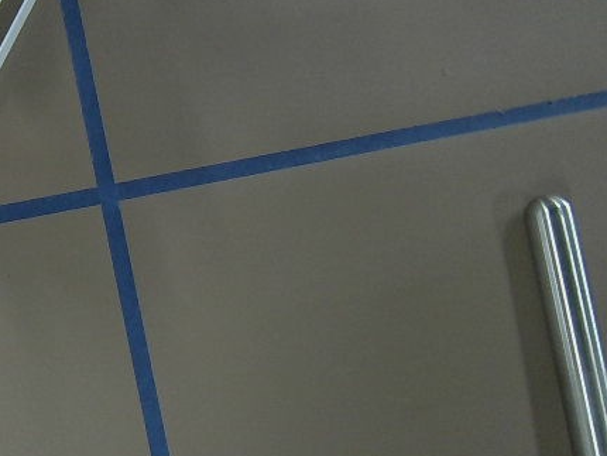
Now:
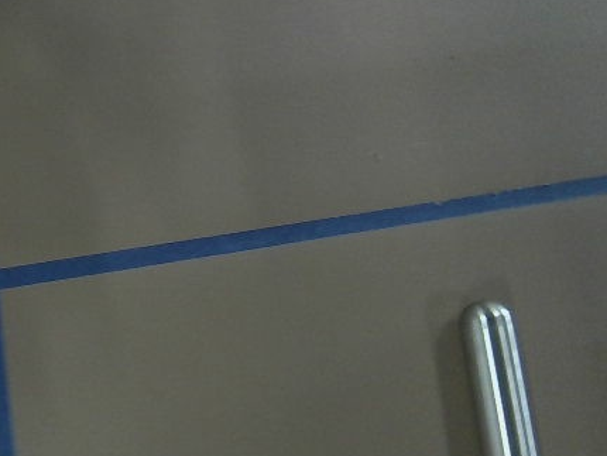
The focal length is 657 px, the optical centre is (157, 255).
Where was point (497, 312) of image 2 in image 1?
[558, 203]
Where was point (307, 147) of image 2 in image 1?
[382, 64]
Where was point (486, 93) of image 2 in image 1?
[543, 9]
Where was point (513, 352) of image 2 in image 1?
[573, 236]
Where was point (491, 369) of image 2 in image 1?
[555, 252]
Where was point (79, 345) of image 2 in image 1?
[190, 246]
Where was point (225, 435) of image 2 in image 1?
[319, 320]
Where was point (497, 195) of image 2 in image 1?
[555, 101]
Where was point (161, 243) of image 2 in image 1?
[257, 155]
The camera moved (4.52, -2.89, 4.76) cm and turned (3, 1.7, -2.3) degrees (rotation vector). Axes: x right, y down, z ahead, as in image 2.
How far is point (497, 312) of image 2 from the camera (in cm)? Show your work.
In image 1: (558, 203)
Lens distortion: small
With the camera's turn undone = (558, 203) rotated by (-3, -1.7, 2.3) degrees = (532, 254)
Parallax in y = 254 - 312 = -58 px
Pixels from centre = 254 - 255 = -1 px
Depth = (focal length * move down - pixels from centre * move ahead) / parallax = (657 * (-2.89) - (-1) * 4.76) / (-58) = (-1898.73 - (-4.76)) / (-58) = -1893.97 / (-58) = 32.7 cm
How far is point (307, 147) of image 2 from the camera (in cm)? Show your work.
In image 1: (382, 64)
Lens distortion: small
With the camera's turn undone = (382, 64) rotated by (-3, -1.7, 2.3) degrees = (364, 111)
Parallax in x = 364 - 307 = 57 px
Pixels from centre = 364 - 157 = 207 px
Depth = (focal length * move right - pixels from centre * move ahead) / parallax = (657 * 4.52 - 207 * 4.76) / 57 = (2969.64 - 985.32) / 57 = 1984.32 / 57 = 34.8 cm
